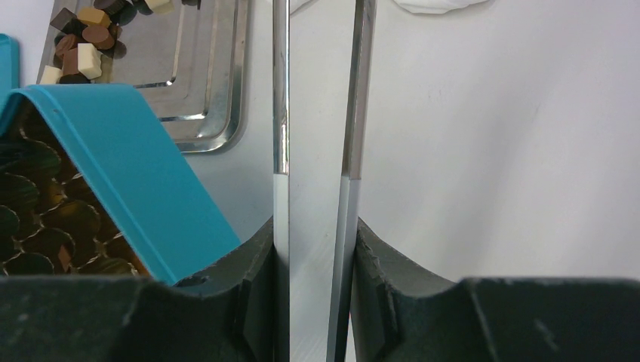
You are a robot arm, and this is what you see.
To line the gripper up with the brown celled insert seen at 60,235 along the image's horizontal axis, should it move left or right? left
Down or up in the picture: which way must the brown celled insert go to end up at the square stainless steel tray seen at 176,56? up
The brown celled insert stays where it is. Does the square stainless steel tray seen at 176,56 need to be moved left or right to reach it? left
